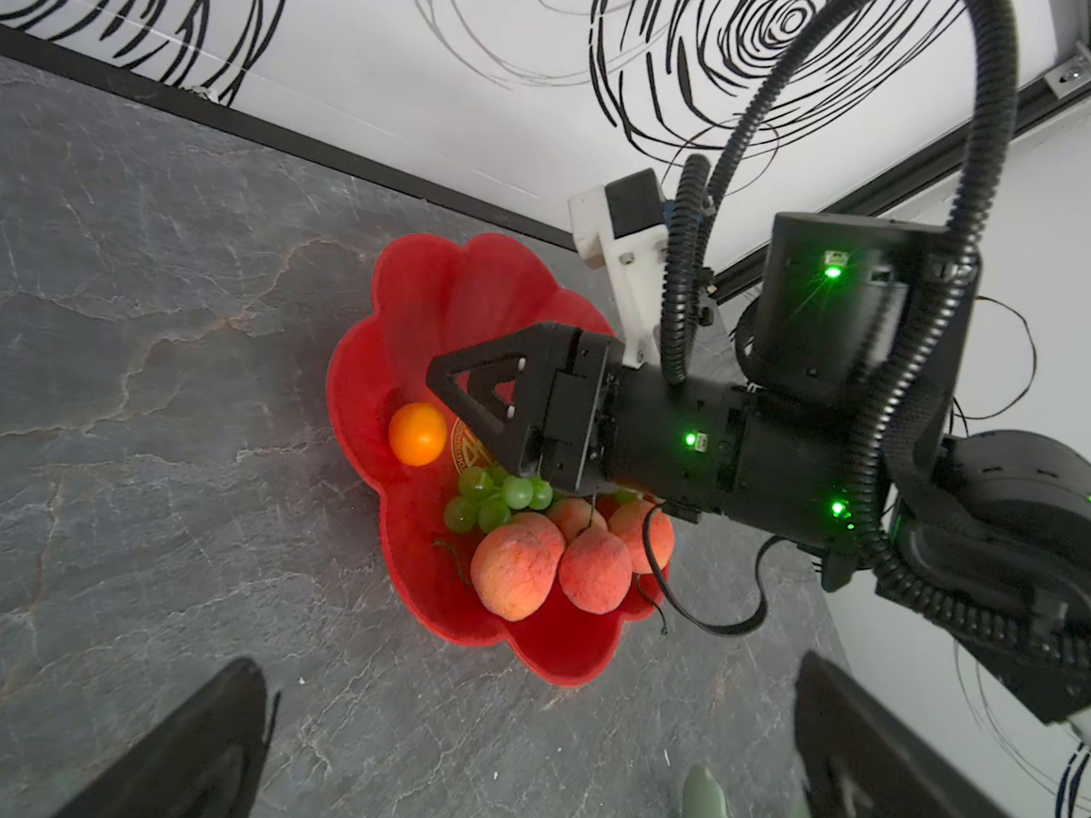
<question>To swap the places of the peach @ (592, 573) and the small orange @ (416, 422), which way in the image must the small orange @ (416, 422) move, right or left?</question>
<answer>right</answer>
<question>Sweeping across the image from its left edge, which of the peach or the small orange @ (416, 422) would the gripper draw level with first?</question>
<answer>the small orange</answer>
